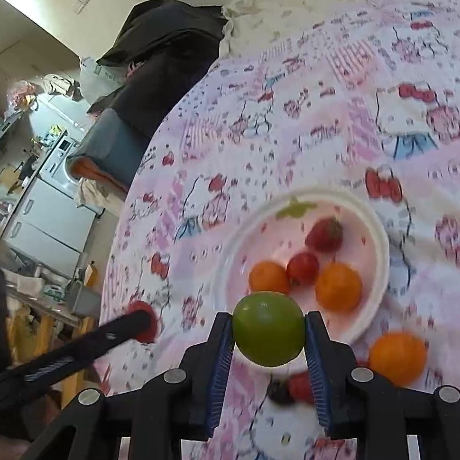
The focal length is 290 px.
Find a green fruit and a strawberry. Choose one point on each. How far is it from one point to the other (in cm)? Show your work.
Green fruit: at (268, 321), depth: about 11.3 cm
Strawberry: at (326, 236), depth: about 27.9 cm
Difference in the image plane: about 6.8 cm
Depth difference = 27.9 - 11.3 = 16.6 cm
Distance = sqrt(difference in the image plane^2 + depth difference^2) = sqrt(6.8^2 + 16.6^2) = 17.9 cm
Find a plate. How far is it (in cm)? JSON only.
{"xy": [273, 234], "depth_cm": 34.4}
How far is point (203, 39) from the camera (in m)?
0.92
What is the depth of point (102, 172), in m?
0.54
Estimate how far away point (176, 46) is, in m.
0.91
